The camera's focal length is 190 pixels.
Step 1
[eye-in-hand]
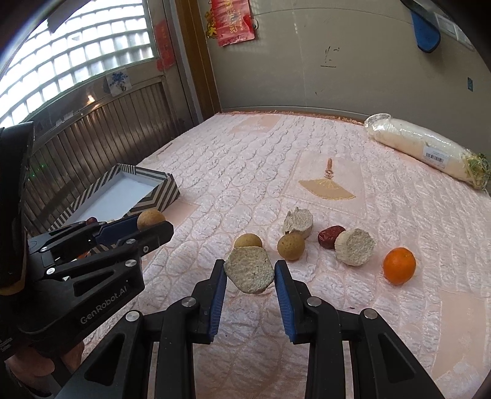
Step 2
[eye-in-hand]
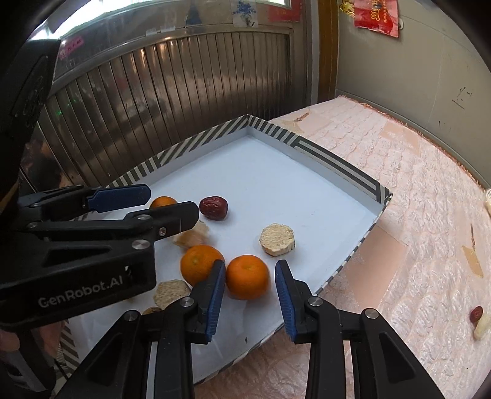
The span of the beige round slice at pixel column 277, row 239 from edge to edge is 0.03 metres.
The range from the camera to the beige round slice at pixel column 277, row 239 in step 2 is 0.14 metres.
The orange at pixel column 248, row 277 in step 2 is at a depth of 0.11 metres.
